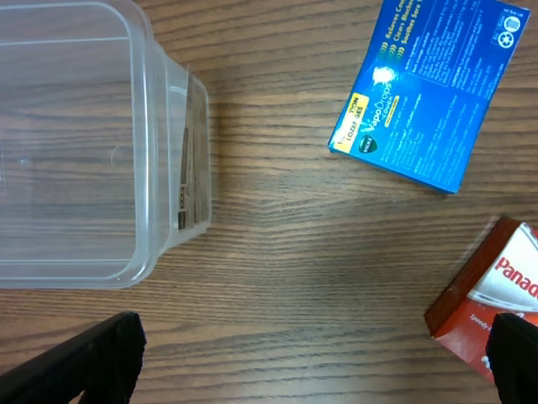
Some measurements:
sensor-to-container at column 83, row 175 distance:
10.7 in
sensor-to-blue box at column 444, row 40 distance:
8.2 in
left/right shift for the container at column 83, row 175:
6.8 in left
left or right from the jaws to the blue box:
right
